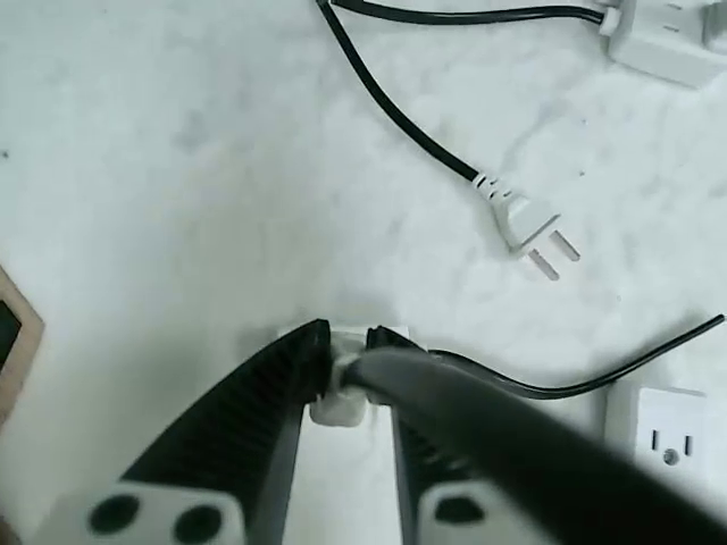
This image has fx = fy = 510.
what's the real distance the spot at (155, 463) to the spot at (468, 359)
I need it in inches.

5.4

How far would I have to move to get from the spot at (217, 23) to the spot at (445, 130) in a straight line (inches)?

4.3

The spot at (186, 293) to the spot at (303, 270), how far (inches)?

1.8

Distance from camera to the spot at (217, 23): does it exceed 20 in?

No.

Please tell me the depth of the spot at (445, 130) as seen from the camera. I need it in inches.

8.7

